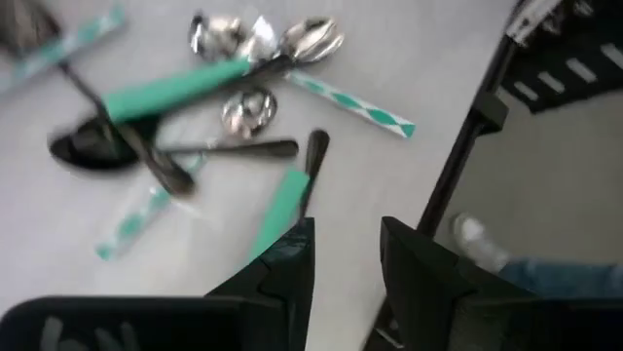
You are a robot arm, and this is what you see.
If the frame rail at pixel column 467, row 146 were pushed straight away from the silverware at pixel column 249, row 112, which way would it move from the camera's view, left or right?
right
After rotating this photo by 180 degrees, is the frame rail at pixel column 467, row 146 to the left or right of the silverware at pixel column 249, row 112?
left
